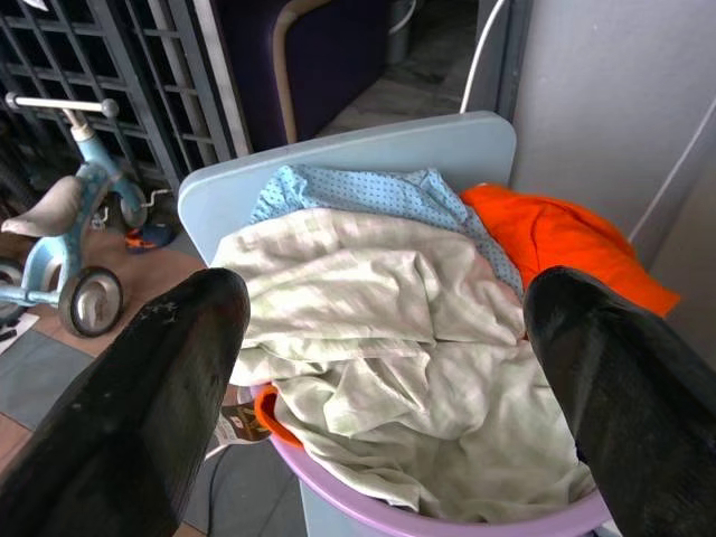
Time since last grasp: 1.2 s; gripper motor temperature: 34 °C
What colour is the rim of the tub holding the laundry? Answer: The rim of the tub is light purple.
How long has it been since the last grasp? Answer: 1.2 s
distance from point 251,205 to point 480,367? [centimetres] Use a full sentence. Answer: Measured in 3D, the distance from point 251,205 to point 480,367 is 27.4 cm.
Next, the distance between point 252,180 and the pale blue dotted cloth at 369,191. [centimetres] Use a full sentence. Answer: From point 252,180 to the pale blue dotted cloth at 369,191 it is 11.8 cm.
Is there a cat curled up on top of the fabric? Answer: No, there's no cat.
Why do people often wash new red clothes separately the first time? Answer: The dye can run and stain other clothes in the wash.
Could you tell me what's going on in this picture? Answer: A rounded tub full of cream cloth sits against a pale blue chair back, with a dotted blue cloth and a bright orange one beside it. Two dark gripper fingers reach in from either side. A small child's ride-on bike stands on the tiled floor to the left, near a dark metal grille.
Tell me the distance from the viewpoint to point 251,205. [centimetres] Use a full sentence. Answer: From the viewpoint of this photo, point 251,205 is 46.5 cm away.
